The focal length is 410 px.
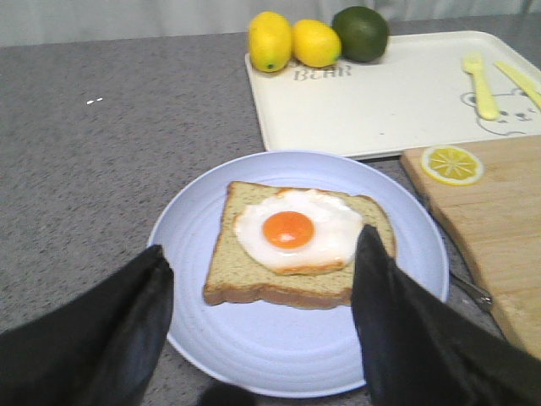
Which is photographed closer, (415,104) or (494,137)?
(494,137)

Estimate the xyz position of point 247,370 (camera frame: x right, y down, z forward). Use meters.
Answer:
(-0.015, 0.120, 0.269)

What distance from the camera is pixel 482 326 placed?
0.301 m

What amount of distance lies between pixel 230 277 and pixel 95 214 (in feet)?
0.528

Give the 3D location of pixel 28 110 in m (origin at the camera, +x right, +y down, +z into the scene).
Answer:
(-0.301, -0.092, 0.519)

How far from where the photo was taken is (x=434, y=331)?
7.6cm

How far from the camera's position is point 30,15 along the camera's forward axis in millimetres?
619

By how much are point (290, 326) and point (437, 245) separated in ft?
0.415

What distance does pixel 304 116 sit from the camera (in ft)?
1.633

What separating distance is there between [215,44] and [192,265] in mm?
426

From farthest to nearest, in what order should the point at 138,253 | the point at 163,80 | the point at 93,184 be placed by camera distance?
the point at 163,80 > the point at 93,184 > the point at 138,253

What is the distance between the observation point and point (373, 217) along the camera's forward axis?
1.134 ft

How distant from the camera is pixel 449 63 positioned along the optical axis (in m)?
0.590

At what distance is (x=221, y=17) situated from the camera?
0.667 meters

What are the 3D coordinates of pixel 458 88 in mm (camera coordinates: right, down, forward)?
(242, -124, 540)

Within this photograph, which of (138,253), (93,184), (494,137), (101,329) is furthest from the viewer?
(494,137)

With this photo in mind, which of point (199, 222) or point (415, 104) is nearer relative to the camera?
point (199, 222)

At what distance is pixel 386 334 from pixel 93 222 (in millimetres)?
343

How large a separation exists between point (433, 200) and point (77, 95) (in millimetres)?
453

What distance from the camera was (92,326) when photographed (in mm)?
74

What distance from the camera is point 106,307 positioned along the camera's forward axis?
0.262 ft

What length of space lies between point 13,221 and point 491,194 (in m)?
0.435

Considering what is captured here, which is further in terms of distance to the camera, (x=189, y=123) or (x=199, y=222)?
(x=189, y=123)
